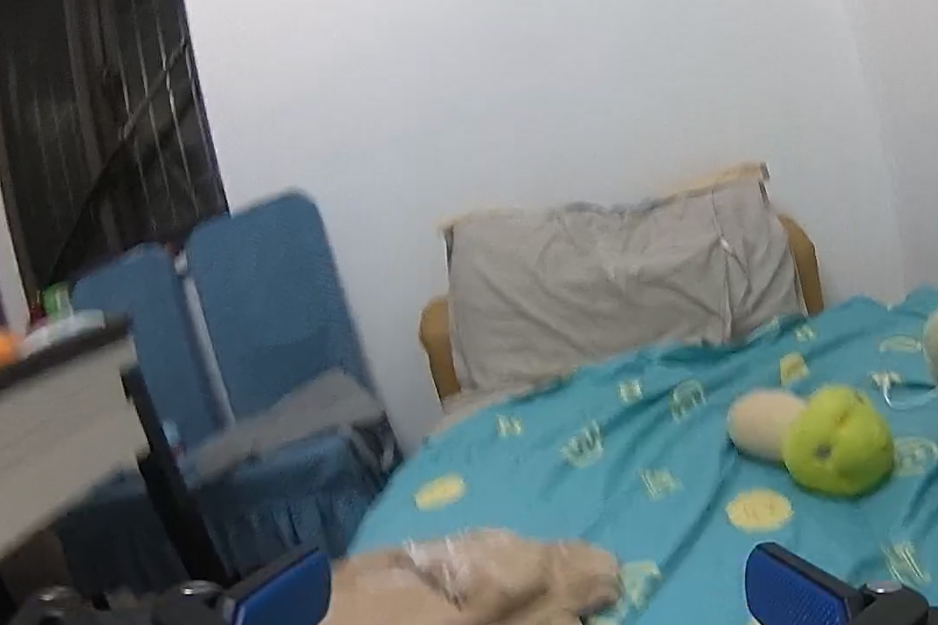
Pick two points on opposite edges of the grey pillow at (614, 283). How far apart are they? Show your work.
True size ~ 67.3 cm
Endpoints: (449, 307), (792, 259)
Size in pixels = sqrt((792 - 449)**2 + (307 - 259)**2) = 346 px
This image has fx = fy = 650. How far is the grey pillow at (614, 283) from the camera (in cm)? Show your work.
Distance from the camera = focal length * true size / size in pixels = 650 * 67.3 / 346 = 126.4 cm
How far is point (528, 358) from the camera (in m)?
1.200
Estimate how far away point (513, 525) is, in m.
0.699
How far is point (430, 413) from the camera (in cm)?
151.3
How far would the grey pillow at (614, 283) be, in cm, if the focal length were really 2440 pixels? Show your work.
Distance from the camera = focal length * true size / size in pixels = 2440 * 67.3 / 346 = 474.6 cm
